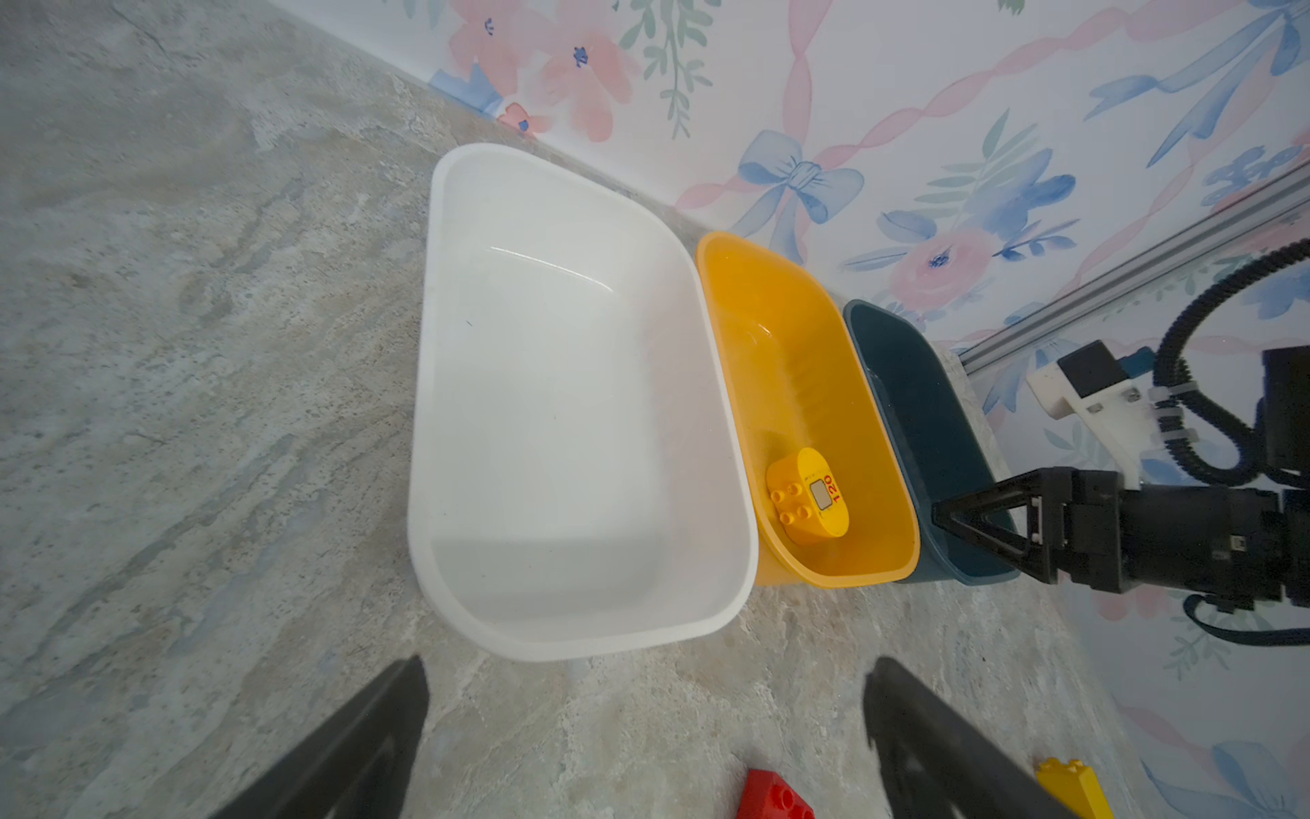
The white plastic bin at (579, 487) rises 6.6 cm from the tabletop.
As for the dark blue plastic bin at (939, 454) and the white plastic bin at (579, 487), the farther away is the dark blue plastic bin.
